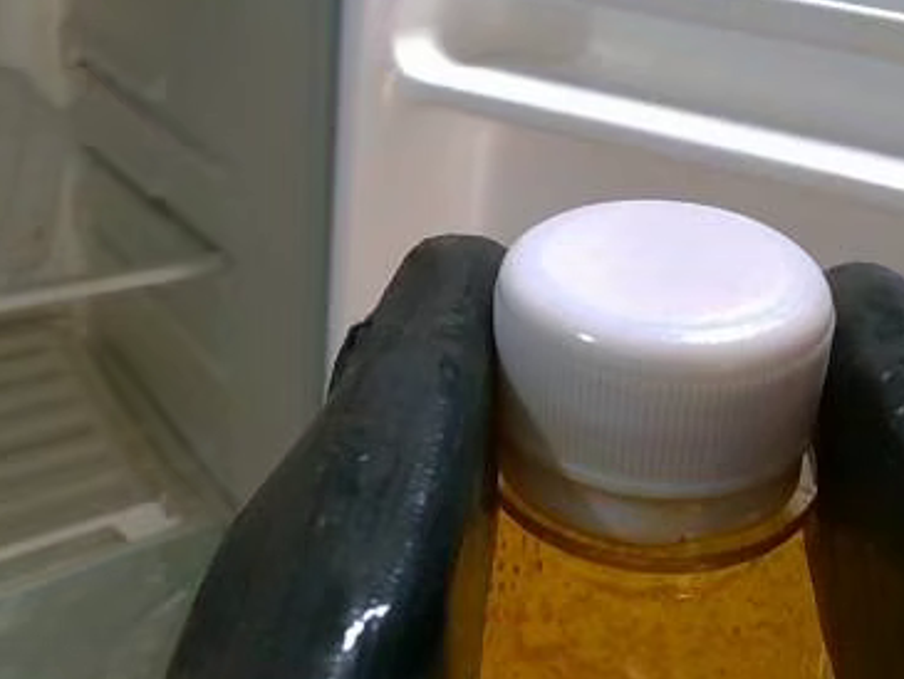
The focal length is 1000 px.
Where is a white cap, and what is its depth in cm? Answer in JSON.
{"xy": [664, 328], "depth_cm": 7.6}
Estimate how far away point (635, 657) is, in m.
0.08
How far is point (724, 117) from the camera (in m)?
0.32
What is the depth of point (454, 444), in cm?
6.7
